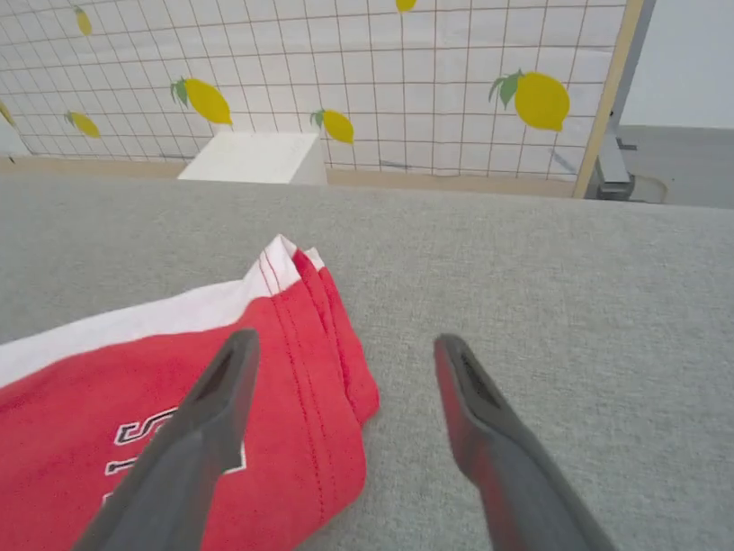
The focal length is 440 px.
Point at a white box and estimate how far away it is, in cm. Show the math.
Pixel: (257, 159)
Endpoints: (197, 154), (322, 159)
Apparent size = sqrt((322 - 197)**2 + (159 - 154)**2) = 125 px
Real size ~ 23.9 cm
Distance = focal length * real size / apparent size = 440 * 23.9 / 125 = 84.1 cm
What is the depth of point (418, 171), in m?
0.821
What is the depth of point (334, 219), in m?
0.292
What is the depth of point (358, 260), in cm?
25.5
